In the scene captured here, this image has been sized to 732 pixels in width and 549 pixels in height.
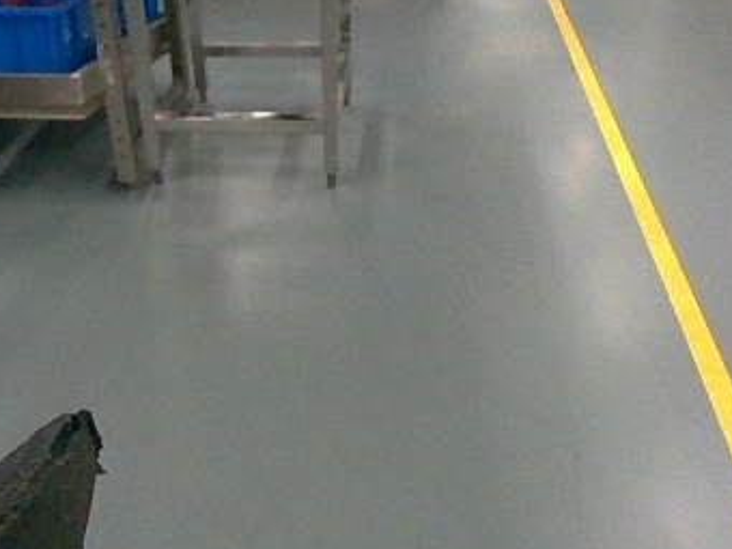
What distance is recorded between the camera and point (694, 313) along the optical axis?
184.9 centimetres

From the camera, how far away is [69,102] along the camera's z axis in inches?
78.90

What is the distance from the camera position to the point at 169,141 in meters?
2.562

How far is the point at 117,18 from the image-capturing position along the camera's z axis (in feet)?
6.666
